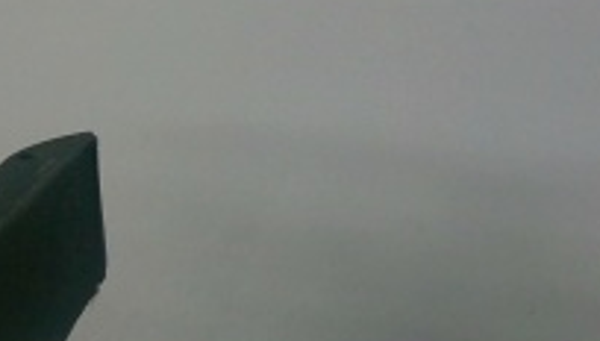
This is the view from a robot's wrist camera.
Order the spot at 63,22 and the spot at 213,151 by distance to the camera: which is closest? spot at 213,151
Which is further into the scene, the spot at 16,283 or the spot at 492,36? spot at 492,36
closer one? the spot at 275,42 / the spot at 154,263 spot at 154,263
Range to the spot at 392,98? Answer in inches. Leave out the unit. 7.1
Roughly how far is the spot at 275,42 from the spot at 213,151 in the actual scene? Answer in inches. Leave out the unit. 1.6
